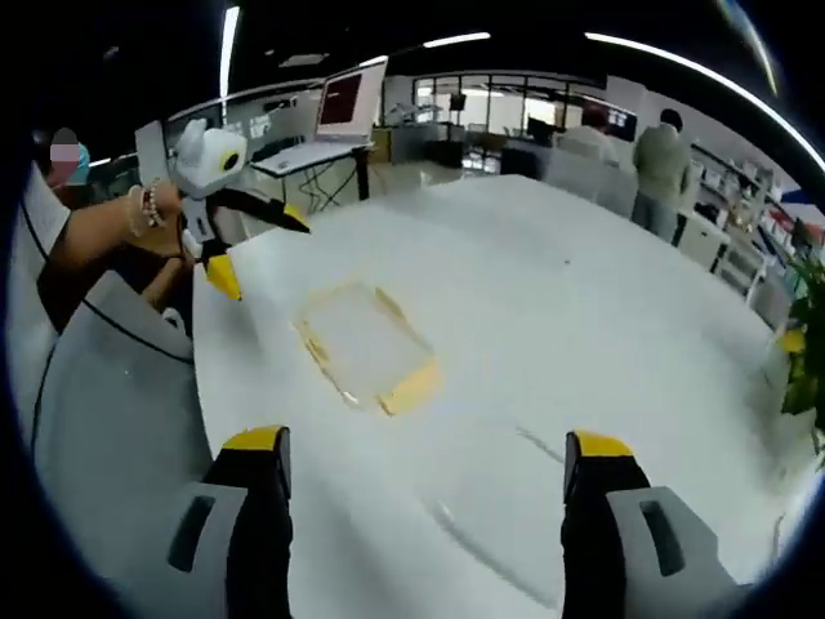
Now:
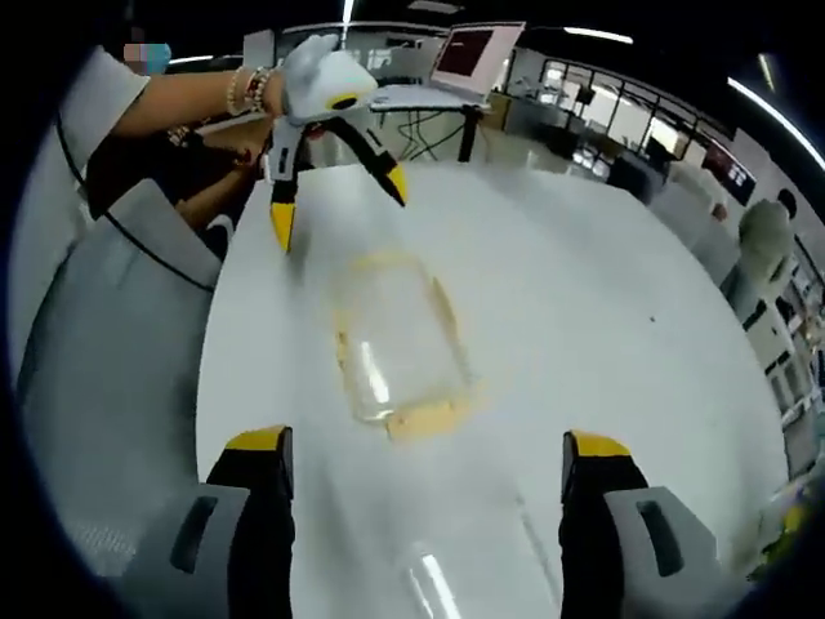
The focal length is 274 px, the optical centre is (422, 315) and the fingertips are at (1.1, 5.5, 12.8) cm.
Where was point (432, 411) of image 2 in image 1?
[411, 381]
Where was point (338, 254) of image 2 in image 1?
[287, 297]
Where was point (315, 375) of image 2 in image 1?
[305, 387]
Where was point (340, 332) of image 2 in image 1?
[315, 347]
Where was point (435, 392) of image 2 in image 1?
[407, 368]
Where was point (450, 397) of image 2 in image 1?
[421, 368]
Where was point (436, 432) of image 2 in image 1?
[420, 401]
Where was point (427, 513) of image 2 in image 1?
[431, 468]
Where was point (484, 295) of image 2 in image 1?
[420, 290]
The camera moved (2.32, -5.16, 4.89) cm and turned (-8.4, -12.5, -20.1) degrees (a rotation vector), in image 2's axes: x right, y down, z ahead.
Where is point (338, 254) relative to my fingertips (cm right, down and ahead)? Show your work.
Match in image 1: (287, 297)
Lens distortion: too large to triangulate
Depth by eye ≈ 31.6 cm
Right of the camera ≈ -10.2 cm
Down from the camera ≈ -7.3 cm
Offset = (right, down, depth) - fingertips = (-10.2, -7.3, 31.6) - (1.1, 5.5, 12.8) = (-11.3, -12.8, 18.8) cm
Would closing now pinch that exact spot? no
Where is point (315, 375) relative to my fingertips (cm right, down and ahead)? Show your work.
Match in image 1: (305, 387)
Lens distortion: small
Corrected for the turn = (305, 387) rotated by (8.4, 12.5, 20.1) degrees = (362, 312)
Parallax in y = 312 - 375 = -63 px
Pixels from centre = 312 - 315 = -3 px
Depth = (focal length · move down - pixels from centre · move ahead) / parallax = (274 · (-5.16) - (-3) · 4.89) / (-63) = (-1413.84 - (-14.67)) / (-63) = -1399.17 / (-63) = 22.2 cm
Right of the camera ≈ -9.4 cm
Down from the camera ≈ 5.3 cm
Offset = (right, down, depth) - fingertips = (-9.4, 5.3, 22.2) - (1.1, 5.5, 12.8) = (-10.5, -0.2, 9.4) cm
Would closing now pinch that exact spot? no
